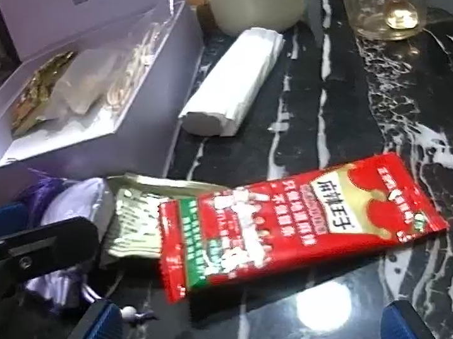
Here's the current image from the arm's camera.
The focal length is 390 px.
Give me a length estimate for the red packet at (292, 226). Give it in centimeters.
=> 13.3
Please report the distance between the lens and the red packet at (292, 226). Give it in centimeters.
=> 17.8
